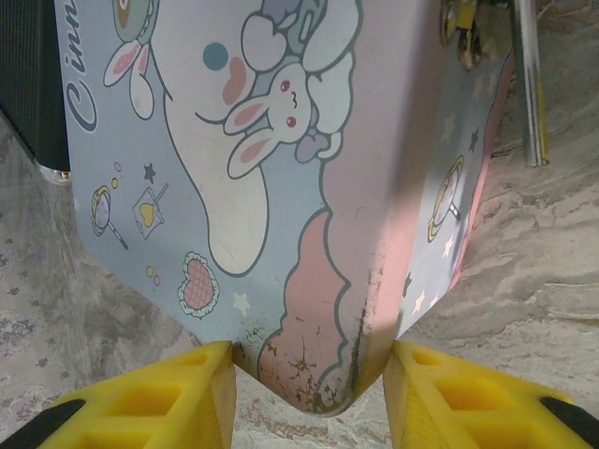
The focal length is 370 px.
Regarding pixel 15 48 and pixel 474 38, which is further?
pixel 15 48

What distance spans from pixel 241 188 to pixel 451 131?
0.147 feet

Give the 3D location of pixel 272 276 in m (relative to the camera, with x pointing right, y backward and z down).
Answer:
(-0.007, -0.078, 0.011)

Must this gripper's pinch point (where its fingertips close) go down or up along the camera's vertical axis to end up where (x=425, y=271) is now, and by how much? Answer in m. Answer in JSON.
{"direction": "up", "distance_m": 0.024}

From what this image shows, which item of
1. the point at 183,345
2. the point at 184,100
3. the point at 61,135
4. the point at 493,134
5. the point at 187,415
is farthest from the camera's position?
the point at 183,345

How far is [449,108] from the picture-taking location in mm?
68

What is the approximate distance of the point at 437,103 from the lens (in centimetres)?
6.3

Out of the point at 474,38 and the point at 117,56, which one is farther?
the point at 117,56

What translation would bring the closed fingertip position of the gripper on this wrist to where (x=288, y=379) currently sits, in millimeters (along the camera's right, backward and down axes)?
(-5, 11, -1)

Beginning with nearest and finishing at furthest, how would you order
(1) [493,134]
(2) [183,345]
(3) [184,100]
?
(3) [184,100]
(1) [493,134]
(2) [183,345]

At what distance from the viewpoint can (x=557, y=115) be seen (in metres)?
0.10

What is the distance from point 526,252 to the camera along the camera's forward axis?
11.3cm

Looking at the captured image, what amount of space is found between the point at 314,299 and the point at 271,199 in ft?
0.07

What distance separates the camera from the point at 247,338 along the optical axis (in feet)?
0.29

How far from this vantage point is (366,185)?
0.06 metres

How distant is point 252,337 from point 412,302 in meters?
0.04

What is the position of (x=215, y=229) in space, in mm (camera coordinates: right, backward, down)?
(-21, -87, 1)

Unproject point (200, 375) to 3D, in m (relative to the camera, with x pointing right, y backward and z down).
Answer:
(-0.021, -0.073, 0.030)

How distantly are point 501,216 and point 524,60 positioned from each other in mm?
51

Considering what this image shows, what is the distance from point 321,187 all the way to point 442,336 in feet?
0.32

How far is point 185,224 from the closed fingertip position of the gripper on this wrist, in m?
0.05

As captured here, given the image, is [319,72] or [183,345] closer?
[319,72]

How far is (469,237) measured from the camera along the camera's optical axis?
0.397 ft

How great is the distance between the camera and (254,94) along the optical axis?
2.80 inches

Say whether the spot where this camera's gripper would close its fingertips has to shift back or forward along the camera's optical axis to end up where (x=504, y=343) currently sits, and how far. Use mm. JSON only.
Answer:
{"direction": "forward", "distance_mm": 29}

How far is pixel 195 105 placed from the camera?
82mm

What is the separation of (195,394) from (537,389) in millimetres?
62
